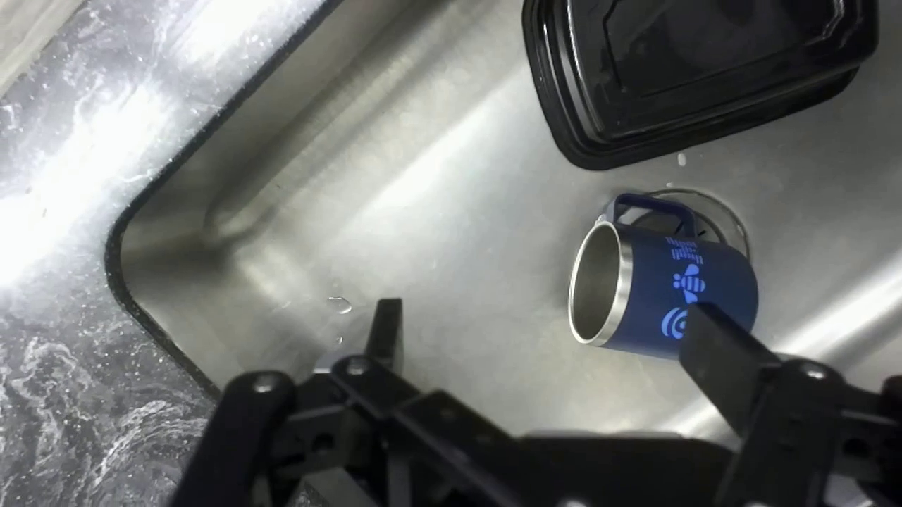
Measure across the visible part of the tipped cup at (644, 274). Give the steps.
True size ≈ 12.6 cm
Endpoints: (574, 263), (757, 293)
Size in pixels = √((757 − 574)² + (293 − 263)²) = 185 px
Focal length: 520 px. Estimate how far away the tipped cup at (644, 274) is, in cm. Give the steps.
Distance = focal length × true size ÷ size in pixels = 520 × 12.6 ÷ 185 = 35.4 cm
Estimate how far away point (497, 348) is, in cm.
43.1
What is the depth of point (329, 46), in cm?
29.1
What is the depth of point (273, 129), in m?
0.352
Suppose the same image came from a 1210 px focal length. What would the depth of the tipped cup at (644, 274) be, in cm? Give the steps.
Distance = focal length × true size ÷ size in pixels = 1210 × 12.6 ÷ 185 = 82.4 cm
